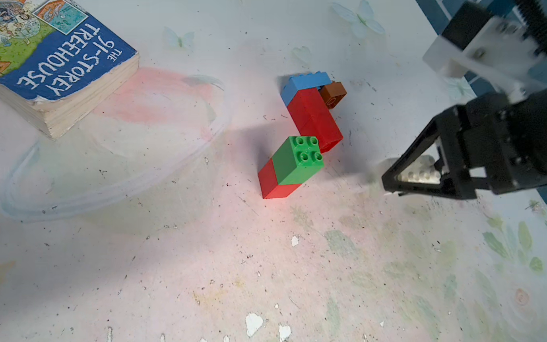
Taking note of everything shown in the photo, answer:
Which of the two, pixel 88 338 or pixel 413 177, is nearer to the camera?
pixel 88 338

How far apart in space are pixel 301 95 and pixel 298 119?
0.029 metres

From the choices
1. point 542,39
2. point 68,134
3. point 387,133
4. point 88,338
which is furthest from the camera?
point 387,133

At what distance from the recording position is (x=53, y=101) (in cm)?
21.6

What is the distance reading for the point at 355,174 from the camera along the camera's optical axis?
401 millimetres

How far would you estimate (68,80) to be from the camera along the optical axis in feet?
0.783

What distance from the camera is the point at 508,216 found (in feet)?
1.704

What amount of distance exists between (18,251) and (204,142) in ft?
0.673

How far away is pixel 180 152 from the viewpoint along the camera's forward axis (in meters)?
0.296

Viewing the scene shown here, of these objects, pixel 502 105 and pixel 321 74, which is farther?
pixel 321 74

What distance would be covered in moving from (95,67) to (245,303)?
0.273 m

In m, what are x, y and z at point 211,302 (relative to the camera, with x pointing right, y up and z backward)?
(-0.061, -0.122, -0.245)

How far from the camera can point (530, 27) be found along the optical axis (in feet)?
0.739

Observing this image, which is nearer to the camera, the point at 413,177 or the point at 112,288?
the point at 112,288

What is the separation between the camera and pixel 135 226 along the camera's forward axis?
0.243 meters

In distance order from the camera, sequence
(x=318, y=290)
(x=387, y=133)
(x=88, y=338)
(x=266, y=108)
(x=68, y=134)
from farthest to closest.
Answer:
(x=387, y=133), (x=266, y=108), (x=318, y=290), (x=68, y=134), (x=88, y=338)

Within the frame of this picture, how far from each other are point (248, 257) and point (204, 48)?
271 mm

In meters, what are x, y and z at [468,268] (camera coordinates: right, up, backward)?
(0.276, -0.135, -0.425)

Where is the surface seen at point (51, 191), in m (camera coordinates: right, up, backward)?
(-0.209, -0.017, -0.222)

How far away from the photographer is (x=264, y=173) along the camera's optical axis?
315 millimetres

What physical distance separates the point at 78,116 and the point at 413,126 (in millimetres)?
497

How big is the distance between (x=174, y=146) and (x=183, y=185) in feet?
0.150

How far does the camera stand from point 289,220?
1.058 ft
